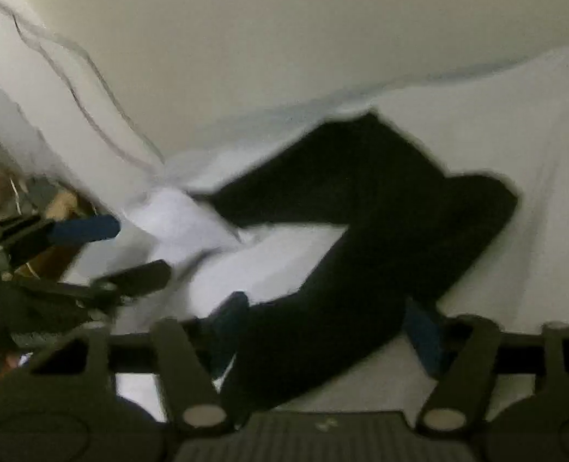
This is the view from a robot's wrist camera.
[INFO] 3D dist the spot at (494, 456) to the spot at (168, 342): 0.07 metres
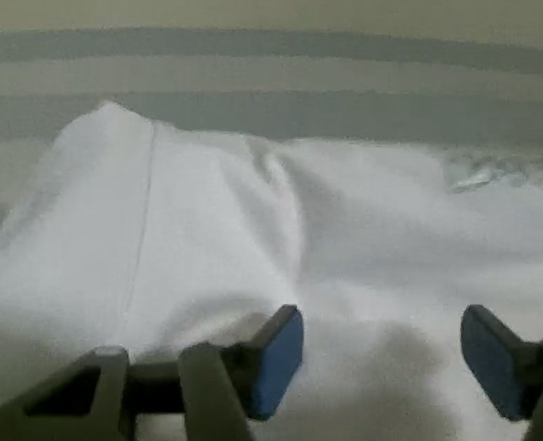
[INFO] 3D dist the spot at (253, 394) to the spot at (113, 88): 0.28 metres
